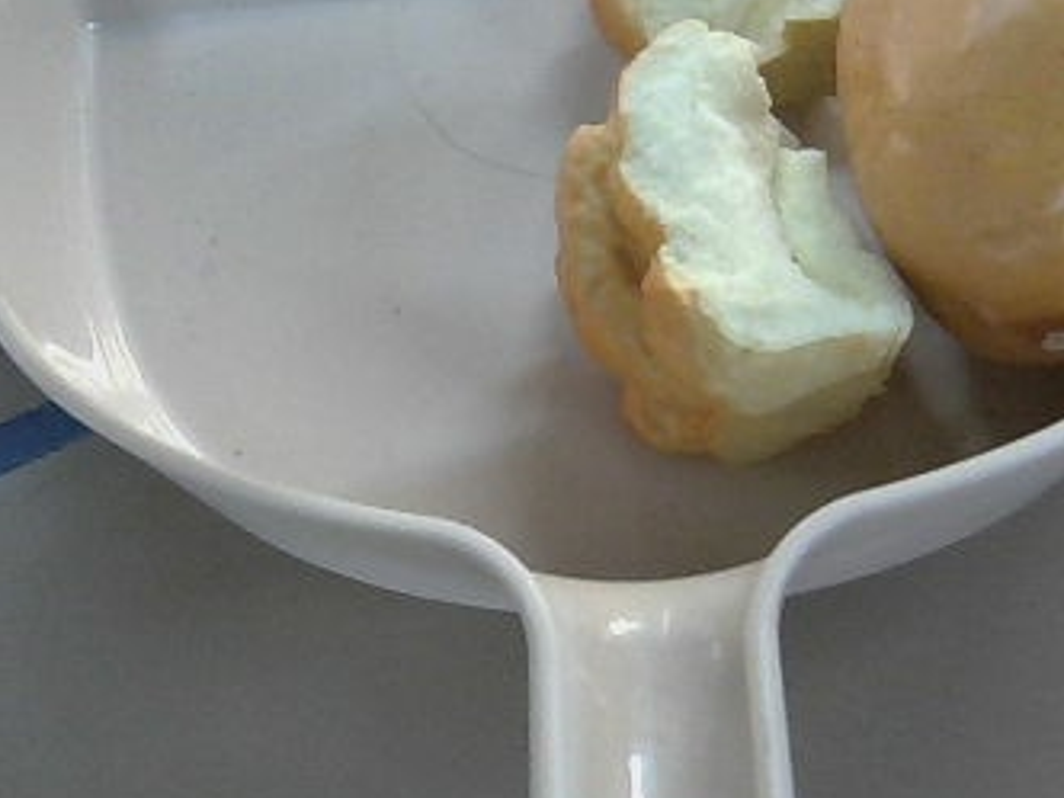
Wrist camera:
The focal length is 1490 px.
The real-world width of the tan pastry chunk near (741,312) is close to 4.7 cm.
